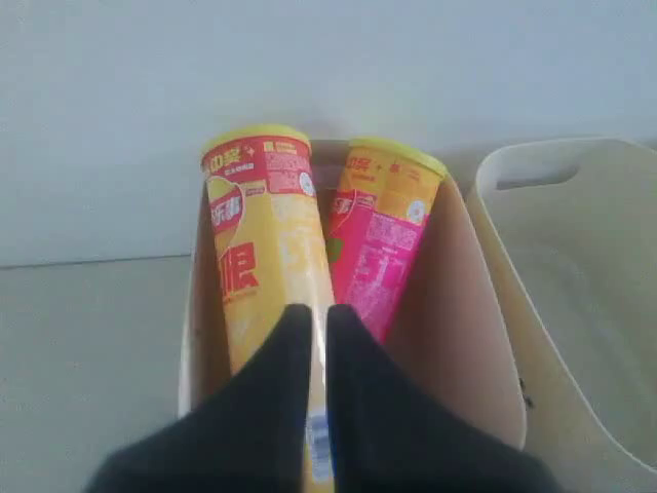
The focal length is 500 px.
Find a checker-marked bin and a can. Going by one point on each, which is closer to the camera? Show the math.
Checker-marked bin: pixel (565, 210), depth ~ 44.2 cm
Can: pixel (386, 192), depth ~ 31.3 cm
Comparison: 31.3 < 44.2
Answer: can
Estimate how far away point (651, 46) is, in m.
0.317
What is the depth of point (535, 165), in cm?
38.7
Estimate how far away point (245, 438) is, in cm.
6.2
